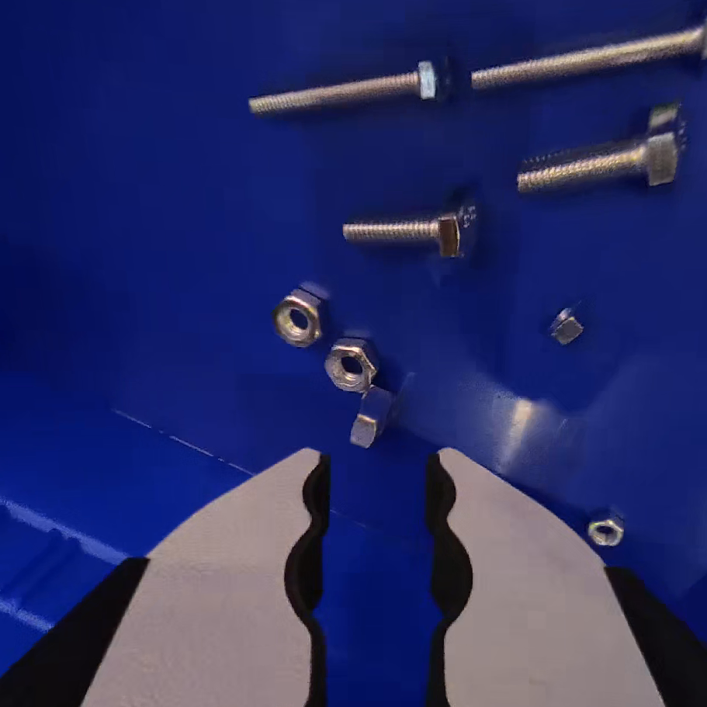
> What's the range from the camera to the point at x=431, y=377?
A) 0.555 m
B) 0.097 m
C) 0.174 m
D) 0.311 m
C
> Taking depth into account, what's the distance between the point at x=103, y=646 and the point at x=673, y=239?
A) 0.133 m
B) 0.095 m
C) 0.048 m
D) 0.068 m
A
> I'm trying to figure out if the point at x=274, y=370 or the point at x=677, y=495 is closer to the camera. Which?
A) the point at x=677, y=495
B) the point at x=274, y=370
A
